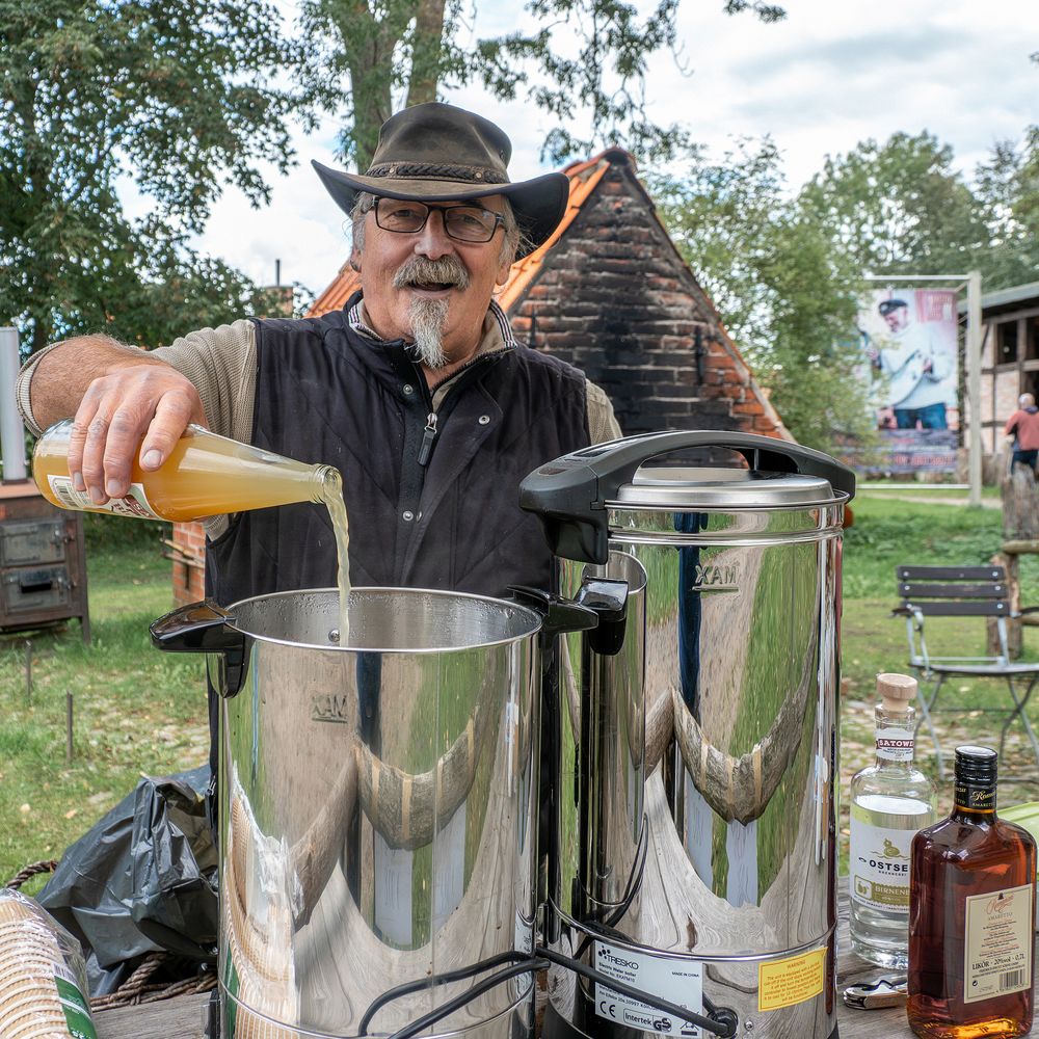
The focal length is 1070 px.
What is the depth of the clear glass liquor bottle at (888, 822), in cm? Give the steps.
Edge pixels: (892, 673), (892, 968)
Real size ≈ 32.4 cm
Apparent size = 968 − 673 = 295 px
Distance from the camera = focal length × real size ÷ apparent size = 1070 × 32.4 ÷ 295 = 117.5 cm
